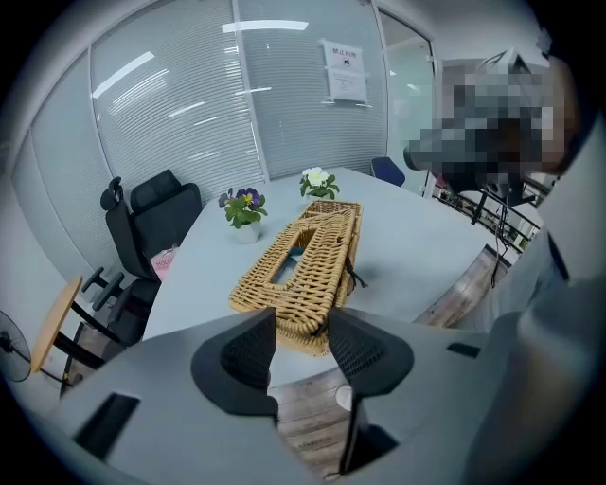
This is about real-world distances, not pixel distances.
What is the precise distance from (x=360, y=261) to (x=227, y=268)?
1.046 ft

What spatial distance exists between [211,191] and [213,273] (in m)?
0.767

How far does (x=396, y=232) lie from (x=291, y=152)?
33.63 inches

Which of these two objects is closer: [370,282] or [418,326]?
[418,326]

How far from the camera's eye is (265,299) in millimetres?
147

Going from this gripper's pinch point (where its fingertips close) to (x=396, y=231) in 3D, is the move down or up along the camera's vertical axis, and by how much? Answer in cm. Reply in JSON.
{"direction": "up", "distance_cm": 7.7}

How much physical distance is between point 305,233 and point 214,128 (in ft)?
3.076

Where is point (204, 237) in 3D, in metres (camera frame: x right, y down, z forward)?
(-0.365, -0.011, 0.472)

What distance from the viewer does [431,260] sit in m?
0.263

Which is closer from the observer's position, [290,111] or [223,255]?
[223,255]

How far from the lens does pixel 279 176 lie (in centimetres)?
95.5

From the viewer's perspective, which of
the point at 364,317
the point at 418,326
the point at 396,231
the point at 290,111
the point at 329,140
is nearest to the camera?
the point at 418,326

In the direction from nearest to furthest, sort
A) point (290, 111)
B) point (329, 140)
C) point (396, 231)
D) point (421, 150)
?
point (421, 150)
point (396, 231)
point (290, 111)
point (329, 140)

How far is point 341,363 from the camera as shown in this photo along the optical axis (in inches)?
3.43

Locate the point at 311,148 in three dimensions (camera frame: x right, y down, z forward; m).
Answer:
(0.070, -0.651, 0.908)

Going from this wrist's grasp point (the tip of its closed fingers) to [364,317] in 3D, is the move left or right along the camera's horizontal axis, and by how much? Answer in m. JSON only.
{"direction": "right", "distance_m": 0.032}

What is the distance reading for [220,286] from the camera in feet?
0.955

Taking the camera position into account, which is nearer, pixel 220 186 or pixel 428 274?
pixel 428 274

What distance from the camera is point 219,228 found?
50.4cm

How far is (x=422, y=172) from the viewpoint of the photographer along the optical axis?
1.351m

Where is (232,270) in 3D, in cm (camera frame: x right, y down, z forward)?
(-17.1, 7.5, 32.8)

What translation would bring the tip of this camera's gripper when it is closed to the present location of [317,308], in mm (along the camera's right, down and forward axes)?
(6, 6, 6)

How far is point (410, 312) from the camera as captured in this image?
0.195 m

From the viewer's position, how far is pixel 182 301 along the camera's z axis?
0.854ft

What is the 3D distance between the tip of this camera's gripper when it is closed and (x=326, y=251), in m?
0.078

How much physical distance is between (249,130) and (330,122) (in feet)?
1.844

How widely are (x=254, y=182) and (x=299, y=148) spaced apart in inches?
15.43
